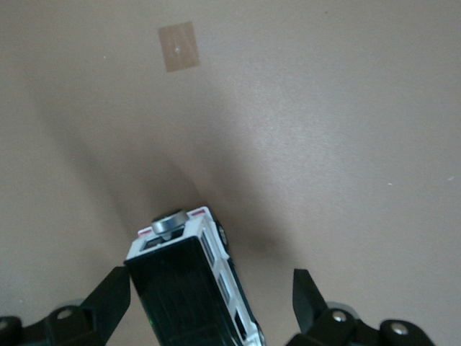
Quick one: fingertip distance to the white jeep toy at [189, 288]? Reply in plain English.
Approximately 0.027 m.
